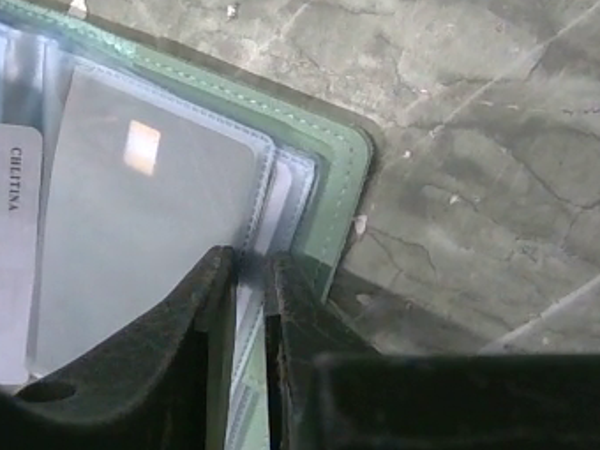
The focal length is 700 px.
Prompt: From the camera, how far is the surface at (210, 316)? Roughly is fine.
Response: Around 11cm.

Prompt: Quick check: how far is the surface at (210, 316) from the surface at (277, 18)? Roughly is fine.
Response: It comes to 7cm.

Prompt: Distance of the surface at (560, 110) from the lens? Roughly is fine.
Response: Maybe 12cm.

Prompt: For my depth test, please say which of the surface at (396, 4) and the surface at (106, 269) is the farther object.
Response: The surface at (106, 269) sits farther back.

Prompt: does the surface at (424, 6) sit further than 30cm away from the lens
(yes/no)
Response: No.

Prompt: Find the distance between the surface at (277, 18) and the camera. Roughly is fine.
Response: The surface at (277, 18) sits about 14cm away.

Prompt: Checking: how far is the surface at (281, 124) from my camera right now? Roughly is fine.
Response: Somewhere near 14cm.

